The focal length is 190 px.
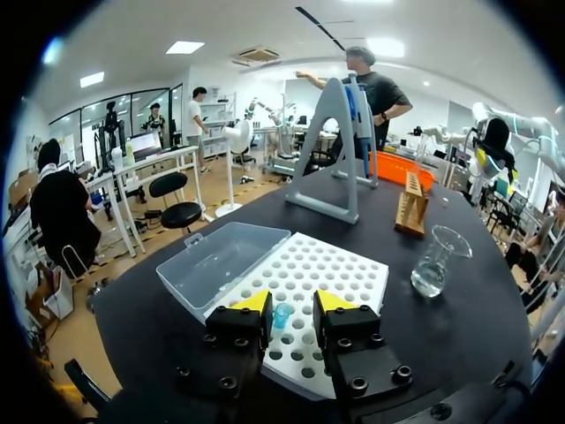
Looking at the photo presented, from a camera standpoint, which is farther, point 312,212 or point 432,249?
point 312,212

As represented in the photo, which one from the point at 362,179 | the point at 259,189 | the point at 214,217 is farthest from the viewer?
the point at 259,189

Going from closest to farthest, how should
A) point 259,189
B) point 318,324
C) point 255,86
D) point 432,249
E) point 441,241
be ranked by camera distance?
point 318,324, point 432,249, point 441,241, point 259,189, point 255,86

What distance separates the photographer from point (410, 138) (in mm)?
3867

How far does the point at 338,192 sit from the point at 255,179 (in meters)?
2.594

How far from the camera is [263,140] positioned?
437.1 cm

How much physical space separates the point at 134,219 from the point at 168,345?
7.504 ft

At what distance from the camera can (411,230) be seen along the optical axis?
32.8cm

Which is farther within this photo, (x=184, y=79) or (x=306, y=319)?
(x=184, y=79)

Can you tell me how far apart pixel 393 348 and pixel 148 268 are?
12.92 inches

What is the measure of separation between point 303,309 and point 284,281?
0.096 feet

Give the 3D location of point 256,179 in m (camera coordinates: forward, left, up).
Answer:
(2.934, 0.560, 0.666)

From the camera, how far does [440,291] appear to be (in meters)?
0.184

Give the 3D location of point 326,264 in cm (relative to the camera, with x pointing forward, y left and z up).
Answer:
(16.4, -3.1, -3.9)

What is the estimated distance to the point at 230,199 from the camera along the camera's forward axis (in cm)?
188.3

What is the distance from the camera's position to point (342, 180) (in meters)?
0.594

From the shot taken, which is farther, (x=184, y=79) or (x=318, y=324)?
(x=184, y=79)

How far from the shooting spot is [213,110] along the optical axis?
387.1cm

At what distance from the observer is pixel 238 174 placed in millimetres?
3166

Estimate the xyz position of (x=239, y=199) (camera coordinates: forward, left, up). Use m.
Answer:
(2.279, 0.646, 0.275)

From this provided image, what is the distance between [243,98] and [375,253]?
5.714 metres

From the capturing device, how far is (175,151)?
1306 millimetres

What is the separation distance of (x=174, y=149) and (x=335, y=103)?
1.653 m
